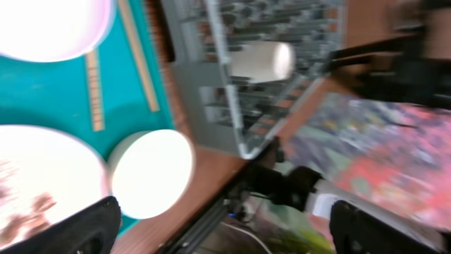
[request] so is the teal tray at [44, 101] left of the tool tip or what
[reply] Yep
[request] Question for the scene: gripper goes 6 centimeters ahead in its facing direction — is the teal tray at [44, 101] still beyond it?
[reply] Yep
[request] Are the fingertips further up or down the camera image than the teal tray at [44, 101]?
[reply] Down
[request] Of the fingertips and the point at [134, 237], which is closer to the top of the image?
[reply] The fingertips
